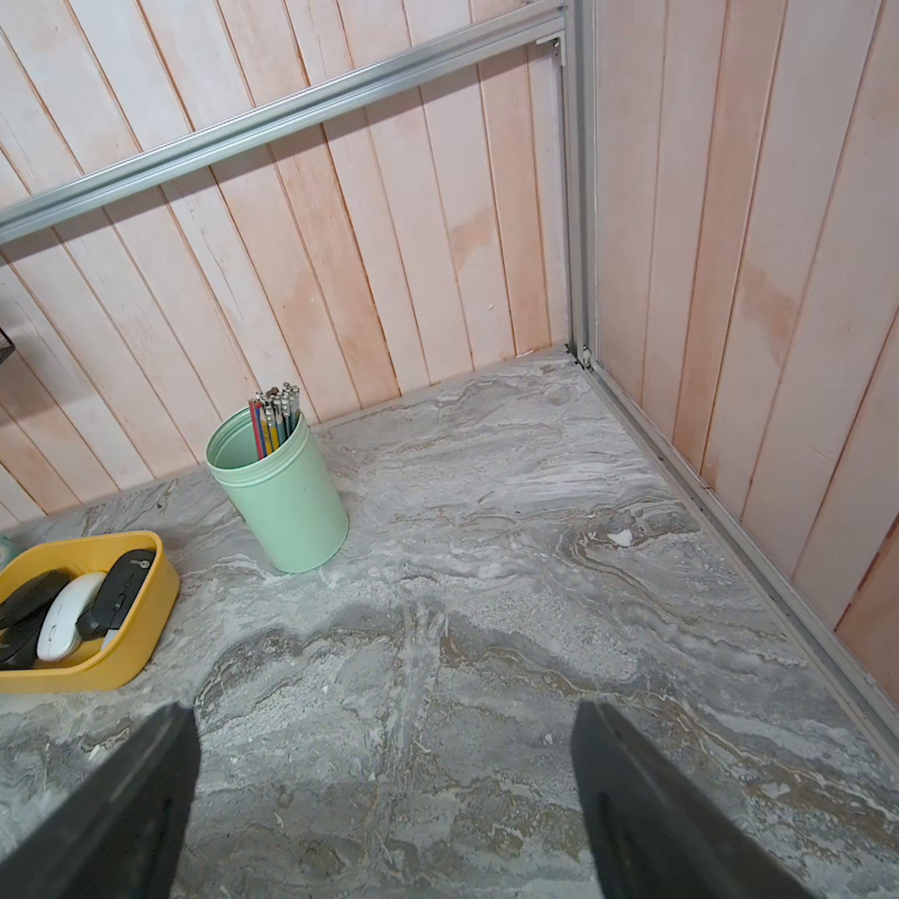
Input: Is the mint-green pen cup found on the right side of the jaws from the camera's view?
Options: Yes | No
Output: No
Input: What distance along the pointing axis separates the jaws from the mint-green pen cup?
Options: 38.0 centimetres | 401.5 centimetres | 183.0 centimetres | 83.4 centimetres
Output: 38.0 centimetres
